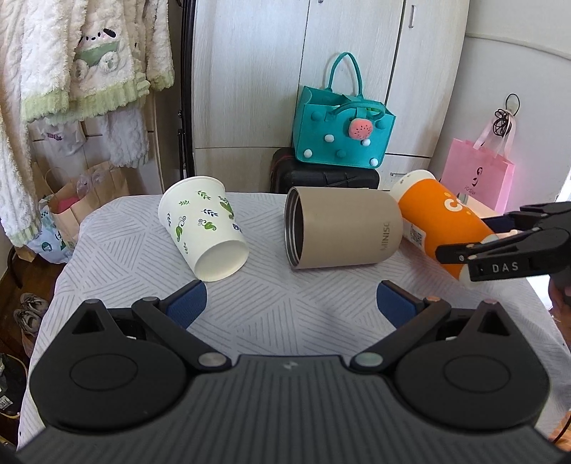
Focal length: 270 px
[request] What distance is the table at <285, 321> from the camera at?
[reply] ~8.1in
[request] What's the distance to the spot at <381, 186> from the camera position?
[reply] ~45.3in
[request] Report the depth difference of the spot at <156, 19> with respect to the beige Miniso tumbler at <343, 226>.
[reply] ~11.9in
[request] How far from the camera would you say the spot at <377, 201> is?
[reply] ~9.3in
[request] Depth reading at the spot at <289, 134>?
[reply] ~35.9in
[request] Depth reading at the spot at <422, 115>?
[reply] ~37.8in
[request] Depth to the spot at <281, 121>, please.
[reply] ~34.5in
